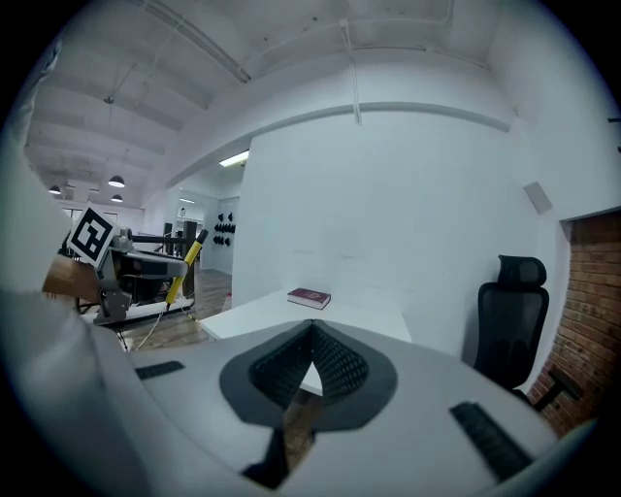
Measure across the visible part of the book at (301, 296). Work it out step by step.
Real span: about 23.3 cm
Edge pixels: (288, 293), (327, 302)
Apparent span = sqrt((327 - 288)^2 + (302 - 293)^2) = 40 px
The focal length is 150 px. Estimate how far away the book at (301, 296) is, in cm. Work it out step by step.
Depth = focal length * real span / apparent span = 150 * 23.3 / 40 = 87.4 cm
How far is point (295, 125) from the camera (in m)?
1.064
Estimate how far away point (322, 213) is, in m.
0.943
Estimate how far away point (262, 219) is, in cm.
113.8
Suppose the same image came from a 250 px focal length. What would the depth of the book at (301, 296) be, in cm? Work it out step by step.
Depth = focal length * real span / apparent span = 250 * 23.3 / 40 = 145.6 cm
